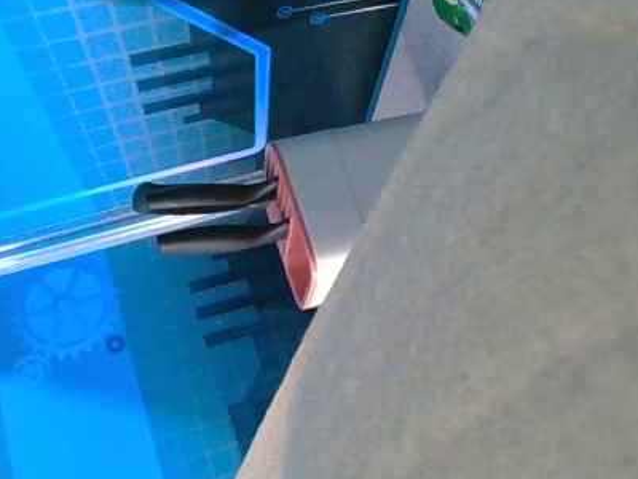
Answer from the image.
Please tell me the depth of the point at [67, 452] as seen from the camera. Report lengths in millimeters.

806

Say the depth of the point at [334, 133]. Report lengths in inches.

21.5

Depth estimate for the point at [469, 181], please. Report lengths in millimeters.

69

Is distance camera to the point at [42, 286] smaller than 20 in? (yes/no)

no

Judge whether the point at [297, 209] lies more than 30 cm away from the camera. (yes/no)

yes

